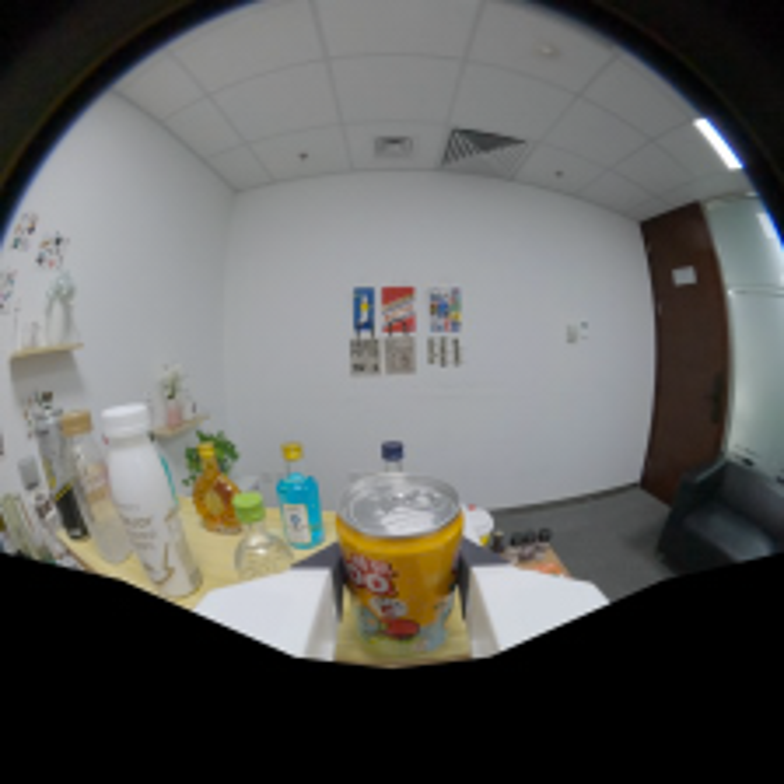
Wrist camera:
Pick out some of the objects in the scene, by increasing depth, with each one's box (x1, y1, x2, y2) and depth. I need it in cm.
clear bottle with green cap: [231, 494, 294, 581], 14.7 cm
blue liquid bottle: [276, 441, 326, 550], 24.2 cm
bottle with dark blue cap: [382, 441, 402, 472], 24.8 cm
clear glass bottle: [192, 441, 242, 536], 25.2 cm
green potted plant: [182, 430, 238, 486], 131.8 cm
wall poster: [354, 287, 374, 332], 187.6 cm
wall poster: [382, 287, 416, 336], 188.5 cm
wall poster: [430, 287, 462, 332], 188.7 cm

